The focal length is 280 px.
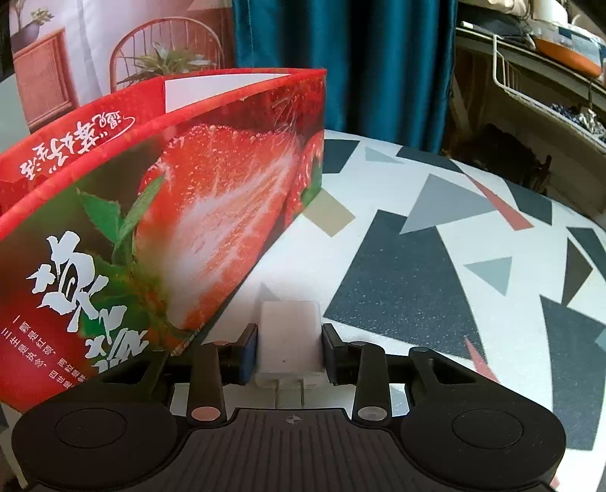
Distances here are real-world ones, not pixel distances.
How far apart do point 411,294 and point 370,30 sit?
1.537ft

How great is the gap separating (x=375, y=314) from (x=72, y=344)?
18.2 cm

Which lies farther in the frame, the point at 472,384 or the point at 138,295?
the point at 138,295

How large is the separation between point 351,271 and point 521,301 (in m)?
0.164

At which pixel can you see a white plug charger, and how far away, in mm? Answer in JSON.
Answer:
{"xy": [289, 337], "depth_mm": 128}

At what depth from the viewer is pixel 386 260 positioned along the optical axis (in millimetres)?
230

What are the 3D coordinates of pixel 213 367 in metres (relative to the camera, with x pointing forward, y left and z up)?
(0.077, 0.022, -0.030)

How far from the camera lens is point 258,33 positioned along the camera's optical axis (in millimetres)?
377

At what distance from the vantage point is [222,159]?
14.3cm

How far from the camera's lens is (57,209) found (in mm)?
70

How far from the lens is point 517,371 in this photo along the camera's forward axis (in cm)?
14.5

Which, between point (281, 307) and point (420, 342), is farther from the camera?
point (420, 342)

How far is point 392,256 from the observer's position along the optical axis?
0.234 m

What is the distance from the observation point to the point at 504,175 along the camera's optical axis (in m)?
0.637

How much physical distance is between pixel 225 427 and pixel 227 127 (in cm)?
13.7

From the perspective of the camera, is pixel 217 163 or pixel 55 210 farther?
pixel 217 163

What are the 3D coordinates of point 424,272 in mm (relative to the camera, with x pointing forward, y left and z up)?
(218, -113, -7)

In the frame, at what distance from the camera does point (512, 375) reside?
144 mm
